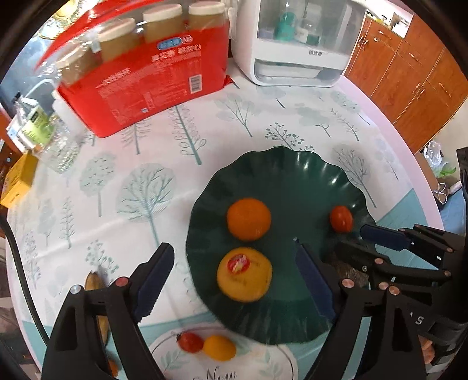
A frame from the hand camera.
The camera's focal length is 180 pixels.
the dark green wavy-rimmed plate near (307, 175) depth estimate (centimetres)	22.7
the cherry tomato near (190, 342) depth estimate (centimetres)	14.3
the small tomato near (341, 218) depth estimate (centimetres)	18.9
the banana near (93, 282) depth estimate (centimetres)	15.6
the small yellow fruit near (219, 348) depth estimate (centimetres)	13.8
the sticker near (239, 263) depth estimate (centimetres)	14.8
